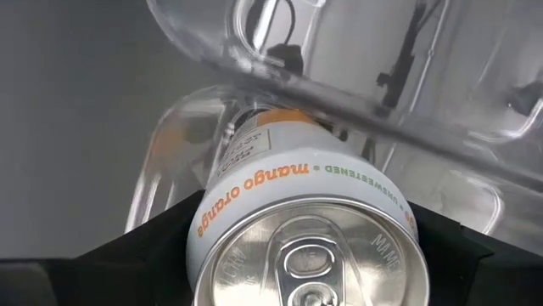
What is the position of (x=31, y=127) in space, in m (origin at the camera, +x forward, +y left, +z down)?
(0.203, 0.181, -0.021)

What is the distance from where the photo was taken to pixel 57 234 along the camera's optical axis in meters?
0.226

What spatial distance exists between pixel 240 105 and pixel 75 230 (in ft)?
0.568

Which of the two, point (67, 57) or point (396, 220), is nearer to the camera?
point (396, 220)

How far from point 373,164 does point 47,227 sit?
0.268m

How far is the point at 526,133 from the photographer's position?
0.198m

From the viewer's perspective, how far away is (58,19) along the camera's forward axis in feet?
0.613

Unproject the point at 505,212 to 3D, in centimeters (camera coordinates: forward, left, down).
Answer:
(21.6, -18.4, 4.5)

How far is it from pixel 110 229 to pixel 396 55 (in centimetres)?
25.5

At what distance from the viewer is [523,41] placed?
0.182 metres

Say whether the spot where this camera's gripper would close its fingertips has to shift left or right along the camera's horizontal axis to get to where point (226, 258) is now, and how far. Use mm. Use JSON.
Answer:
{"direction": "left", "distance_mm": 22}

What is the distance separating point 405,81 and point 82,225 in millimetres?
273

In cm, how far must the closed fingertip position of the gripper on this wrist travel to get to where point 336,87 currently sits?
11.1

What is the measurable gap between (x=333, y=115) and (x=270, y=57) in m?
0.059

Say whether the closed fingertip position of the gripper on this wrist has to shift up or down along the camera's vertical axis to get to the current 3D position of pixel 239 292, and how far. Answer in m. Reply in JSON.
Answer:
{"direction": "down", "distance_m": 0.018}

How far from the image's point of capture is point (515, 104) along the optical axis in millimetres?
193

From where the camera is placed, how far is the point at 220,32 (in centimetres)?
18.3

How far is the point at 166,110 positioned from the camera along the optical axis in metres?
0.198

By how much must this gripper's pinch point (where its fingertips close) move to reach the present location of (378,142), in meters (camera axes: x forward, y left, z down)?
(0.092, -0.067, -0.029)

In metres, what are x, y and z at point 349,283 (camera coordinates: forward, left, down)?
(0.074, -0.020, 0.034)

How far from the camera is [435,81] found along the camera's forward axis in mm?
190

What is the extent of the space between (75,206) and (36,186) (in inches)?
1.27

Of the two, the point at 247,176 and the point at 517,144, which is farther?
the point at 517,144

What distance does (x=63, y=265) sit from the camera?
0.037m
